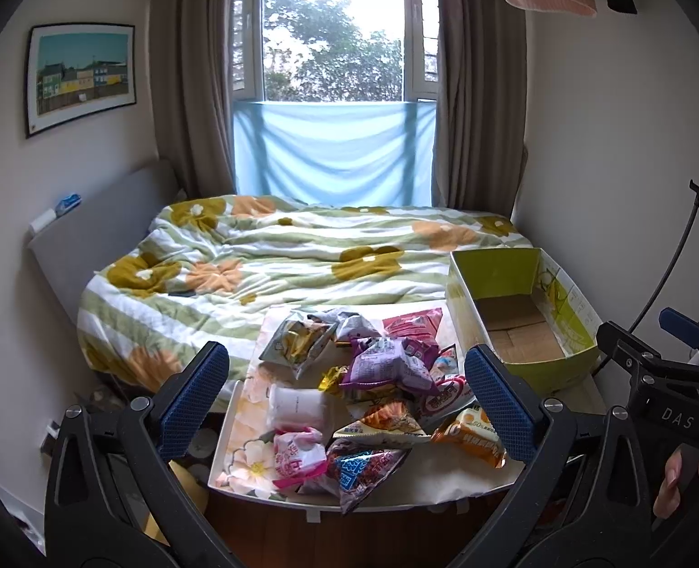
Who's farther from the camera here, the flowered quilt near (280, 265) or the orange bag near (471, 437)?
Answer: the flowered quilt
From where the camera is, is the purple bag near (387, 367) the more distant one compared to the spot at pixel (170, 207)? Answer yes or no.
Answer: no
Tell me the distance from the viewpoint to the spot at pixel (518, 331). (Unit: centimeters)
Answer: Its depth is about 52.1 cm.
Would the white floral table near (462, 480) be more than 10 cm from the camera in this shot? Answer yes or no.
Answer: yes
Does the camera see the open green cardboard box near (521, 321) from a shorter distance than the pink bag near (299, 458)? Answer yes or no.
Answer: no
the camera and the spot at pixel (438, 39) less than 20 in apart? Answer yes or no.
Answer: no
